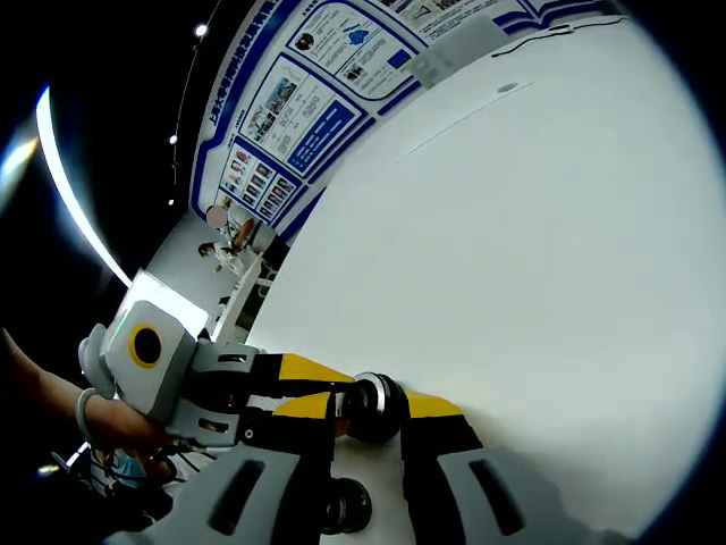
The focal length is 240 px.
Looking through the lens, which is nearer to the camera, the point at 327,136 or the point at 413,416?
the point at 413,416

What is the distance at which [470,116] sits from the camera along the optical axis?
0.28m

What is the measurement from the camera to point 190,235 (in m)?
3.55

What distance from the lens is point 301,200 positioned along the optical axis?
2.92 m

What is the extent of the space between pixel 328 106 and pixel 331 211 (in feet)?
6.30

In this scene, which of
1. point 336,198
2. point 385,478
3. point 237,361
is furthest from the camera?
point 336,198

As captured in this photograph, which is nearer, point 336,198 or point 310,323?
point 310,323

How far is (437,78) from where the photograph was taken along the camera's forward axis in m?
0.65

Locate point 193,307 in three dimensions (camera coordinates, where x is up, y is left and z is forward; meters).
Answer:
(-0.475, 3.138, 3.492)

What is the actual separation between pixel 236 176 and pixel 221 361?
3.45 metres

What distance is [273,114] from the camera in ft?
6.27

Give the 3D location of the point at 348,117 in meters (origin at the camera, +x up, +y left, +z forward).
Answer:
(1.518, 0.174, 1.862)

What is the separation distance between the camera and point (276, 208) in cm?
313.3

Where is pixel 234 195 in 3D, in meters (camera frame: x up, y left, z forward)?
(1.285, 2.018, 3.078)

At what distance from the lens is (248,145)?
2.29m

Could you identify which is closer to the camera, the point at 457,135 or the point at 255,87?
the point at 457,135

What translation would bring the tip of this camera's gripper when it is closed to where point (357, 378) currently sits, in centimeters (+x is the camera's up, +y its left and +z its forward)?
(0.2, 1.0, 1.2)

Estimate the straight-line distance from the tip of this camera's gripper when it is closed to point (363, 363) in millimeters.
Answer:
49

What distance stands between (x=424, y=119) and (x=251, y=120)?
8.294ft

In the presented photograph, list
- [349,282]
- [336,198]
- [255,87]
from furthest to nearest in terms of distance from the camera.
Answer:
[255,87]
[336,198]
[349,282]

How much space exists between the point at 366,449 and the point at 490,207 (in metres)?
0.19

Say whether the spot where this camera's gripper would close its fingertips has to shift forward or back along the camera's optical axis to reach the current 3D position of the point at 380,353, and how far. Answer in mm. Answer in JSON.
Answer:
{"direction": "forward", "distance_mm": 40}

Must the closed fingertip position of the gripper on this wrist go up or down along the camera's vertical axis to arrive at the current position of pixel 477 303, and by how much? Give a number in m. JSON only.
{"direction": "up", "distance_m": 0.049}

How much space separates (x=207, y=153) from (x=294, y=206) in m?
1.58

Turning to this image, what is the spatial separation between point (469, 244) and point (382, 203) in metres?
0.20

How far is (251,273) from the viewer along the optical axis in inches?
75.57

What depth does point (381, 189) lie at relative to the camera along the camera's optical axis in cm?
37.0
